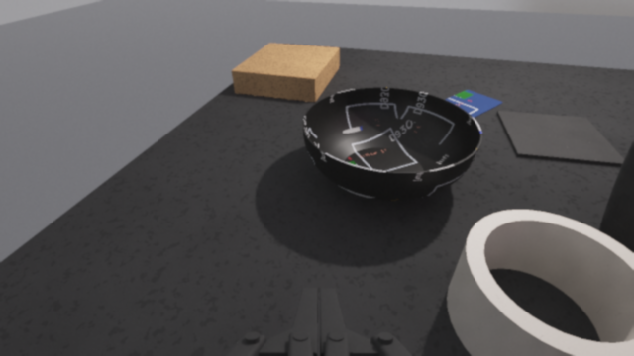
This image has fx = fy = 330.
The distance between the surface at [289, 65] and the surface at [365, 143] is 7.5 inches.
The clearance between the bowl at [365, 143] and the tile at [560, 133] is 3.0 inches.
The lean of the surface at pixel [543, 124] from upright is 90°.
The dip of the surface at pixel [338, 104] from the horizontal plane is 82°.
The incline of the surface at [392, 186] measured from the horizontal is 81°.
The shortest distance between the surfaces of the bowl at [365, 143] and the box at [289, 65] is 3.8 inches.
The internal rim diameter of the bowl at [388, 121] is 5.9 inches.
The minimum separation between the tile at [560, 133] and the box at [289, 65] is 9.1 inches.
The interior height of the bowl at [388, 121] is 2.1 inches.
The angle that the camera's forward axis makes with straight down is 52°.
